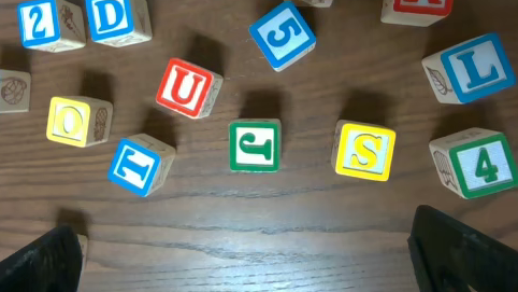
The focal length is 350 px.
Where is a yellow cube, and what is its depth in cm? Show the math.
Location: (363, 140)
Opposite edges: (358, 176), (367, 124)
Span in pixels = sqrt((367 - 358)^2 + (176 - 124)^2) = 53 px
Real span ≈ 3.0 cm
Distance = focal length * real span / span in pixels = 350 * 3.0 / 53 = 19.8 cm
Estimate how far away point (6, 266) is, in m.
0.069
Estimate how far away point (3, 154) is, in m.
0.278
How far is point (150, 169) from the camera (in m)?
0.223
